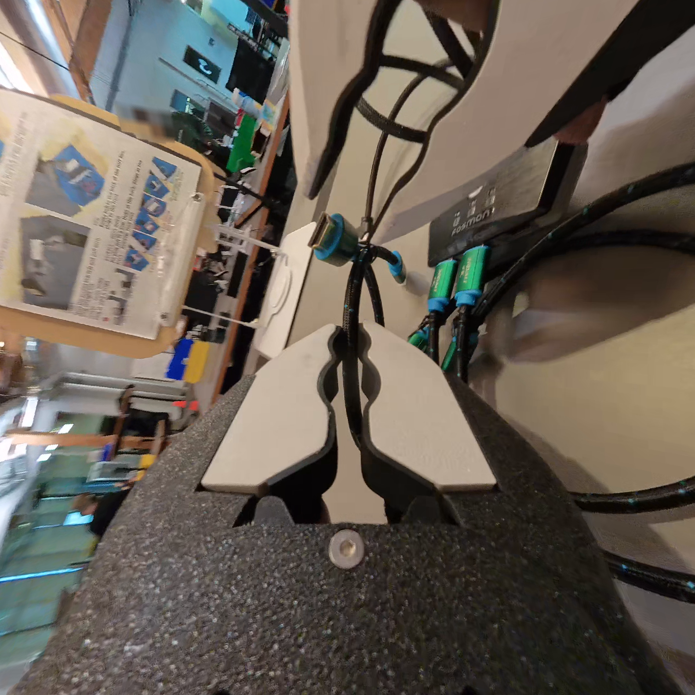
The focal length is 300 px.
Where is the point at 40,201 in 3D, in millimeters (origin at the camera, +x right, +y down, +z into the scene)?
(-422, -201, 408)

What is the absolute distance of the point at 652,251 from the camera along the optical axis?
12.8cm

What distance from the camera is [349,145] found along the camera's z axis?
43.2cm

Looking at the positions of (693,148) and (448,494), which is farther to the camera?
(693,148)

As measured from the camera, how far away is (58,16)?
378.6 cm

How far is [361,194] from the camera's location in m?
0.36

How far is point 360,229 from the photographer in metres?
0.32

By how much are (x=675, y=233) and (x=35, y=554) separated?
25.579ft

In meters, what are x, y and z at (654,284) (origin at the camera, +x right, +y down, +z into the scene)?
(0.130, -0.027, 0.125)

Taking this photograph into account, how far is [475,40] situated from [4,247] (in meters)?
0.59

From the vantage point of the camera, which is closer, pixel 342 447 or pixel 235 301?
pixel 342 447

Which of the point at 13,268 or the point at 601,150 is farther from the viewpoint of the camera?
the point at 13,268

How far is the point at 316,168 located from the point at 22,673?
7712 millimetres

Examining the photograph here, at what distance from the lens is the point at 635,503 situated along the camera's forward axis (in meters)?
0.10

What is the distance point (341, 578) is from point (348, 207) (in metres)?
0.40

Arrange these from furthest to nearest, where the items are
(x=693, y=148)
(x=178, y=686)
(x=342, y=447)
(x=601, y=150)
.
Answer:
(x=342, y=447) > (x=601, y=150) > (x=693, y=148) > (x=178, y=686)

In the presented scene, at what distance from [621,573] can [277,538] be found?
0.351 ft

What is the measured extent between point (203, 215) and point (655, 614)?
0.58 meters

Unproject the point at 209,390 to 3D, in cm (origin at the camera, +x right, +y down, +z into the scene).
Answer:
(-79.5, 25.0, 169.7)

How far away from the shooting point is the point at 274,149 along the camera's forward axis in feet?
5.16

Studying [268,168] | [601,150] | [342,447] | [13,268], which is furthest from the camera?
[268,168]

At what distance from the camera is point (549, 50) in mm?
69

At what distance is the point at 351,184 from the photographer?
0.40m
